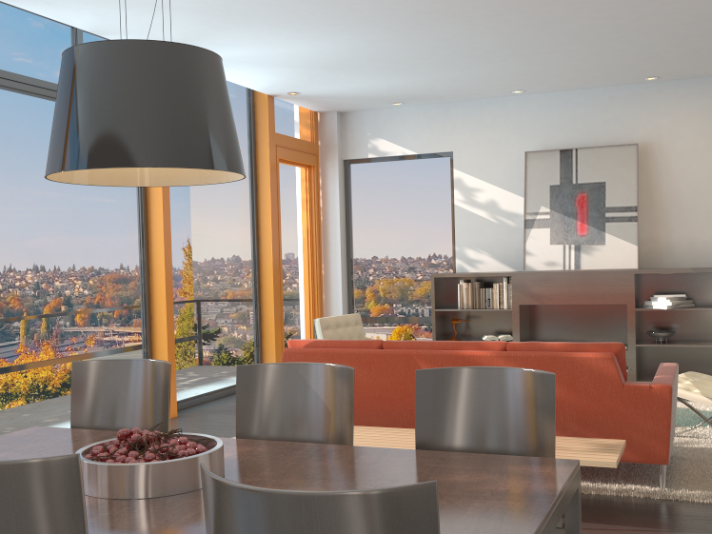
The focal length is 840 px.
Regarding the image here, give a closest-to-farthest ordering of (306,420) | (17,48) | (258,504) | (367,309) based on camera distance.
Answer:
(258,504) < (306,420) < (17,48) < (367,309)

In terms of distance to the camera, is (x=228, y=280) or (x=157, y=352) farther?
(x=228, y=280)

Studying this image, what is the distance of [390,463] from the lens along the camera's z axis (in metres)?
2.61

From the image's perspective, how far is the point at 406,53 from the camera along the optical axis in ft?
24.5

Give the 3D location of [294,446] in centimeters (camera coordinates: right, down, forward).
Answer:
(-21, 62, 288)

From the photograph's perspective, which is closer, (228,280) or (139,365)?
(139,365)

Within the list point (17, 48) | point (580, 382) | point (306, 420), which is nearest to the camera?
point (306, 420)

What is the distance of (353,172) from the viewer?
1043 centimetres

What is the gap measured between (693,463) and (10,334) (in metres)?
4.65

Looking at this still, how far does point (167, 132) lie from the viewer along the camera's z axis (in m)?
2.24

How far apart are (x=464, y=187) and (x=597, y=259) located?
1.79 meters

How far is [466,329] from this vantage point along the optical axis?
9670 mm

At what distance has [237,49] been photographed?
23.6 ft

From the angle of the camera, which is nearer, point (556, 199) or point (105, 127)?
point (105, 127)

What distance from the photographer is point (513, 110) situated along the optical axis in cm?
957

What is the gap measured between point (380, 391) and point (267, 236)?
14.4ft

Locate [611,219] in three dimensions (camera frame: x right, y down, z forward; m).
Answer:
(2.71, -0.50, 8.90)

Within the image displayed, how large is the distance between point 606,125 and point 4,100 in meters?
6.10

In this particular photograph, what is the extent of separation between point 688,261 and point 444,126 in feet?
10.2

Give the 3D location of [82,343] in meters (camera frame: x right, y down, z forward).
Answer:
(-2.15, 0.60, 6.67)

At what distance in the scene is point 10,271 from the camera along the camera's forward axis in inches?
237

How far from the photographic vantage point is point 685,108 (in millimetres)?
8861

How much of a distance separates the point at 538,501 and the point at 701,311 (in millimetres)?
7239
